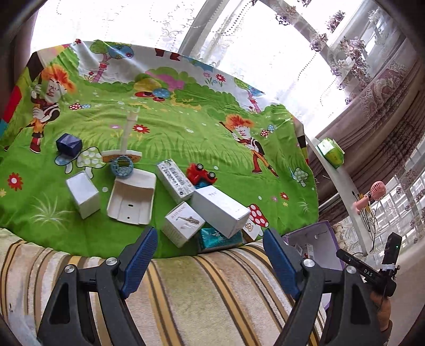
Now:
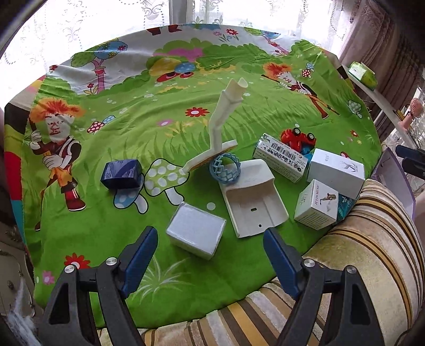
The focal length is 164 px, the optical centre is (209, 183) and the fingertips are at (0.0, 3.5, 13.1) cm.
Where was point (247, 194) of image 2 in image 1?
[130, 192]
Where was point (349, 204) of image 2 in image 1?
[221, 240]
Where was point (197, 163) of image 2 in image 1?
[106, 155]
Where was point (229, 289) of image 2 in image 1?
[85, 246]
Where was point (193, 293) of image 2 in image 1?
[63, 235]
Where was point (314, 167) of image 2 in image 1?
[196, 196]
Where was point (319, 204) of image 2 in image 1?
[175, 220]
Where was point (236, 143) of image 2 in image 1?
[140, 155]
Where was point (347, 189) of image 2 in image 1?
[221, 225]
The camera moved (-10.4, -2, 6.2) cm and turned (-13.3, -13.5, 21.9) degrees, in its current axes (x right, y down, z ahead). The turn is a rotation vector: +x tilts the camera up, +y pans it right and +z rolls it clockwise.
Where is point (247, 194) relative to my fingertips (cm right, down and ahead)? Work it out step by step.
Match in image 1: (130, 192)
Lens distortion: too large to triangulate
Depth: about 18.1 cm
Right of the camera = (x - centre x) * depth / focal length = (247 - 209) * 18.1 / 164 = 4.2 cm
Down from the camera = (y - centre y) * depth / focal length = (194 - 183) * 18.1 / 164 = 1.2 cm
Offset = (right, down, depth) - fingertips = (4.2, 1.2, 18.1) - (0.0, 3.5, 13.1) = (4.2, -2.3, 5.0) cm
Is that point where the fingertips would close? no
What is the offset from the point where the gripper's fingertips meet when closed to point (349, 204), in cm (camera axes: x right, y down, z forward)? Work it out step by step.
Match in image 1: (221, 240)
Lens distortion: too large to triangulate
Depth: about 16.3 cm
Right of the camera: about 19.2 cm
Down from the camera: about 2.8 cm
Offset = (right, down, depth) - fingertips = (19.2, 2.8, 16.3) - (0.0, 3.5, 13.1) = (19.2, -0.7, 3.2) cm
Is that point where the fingertips would close? no
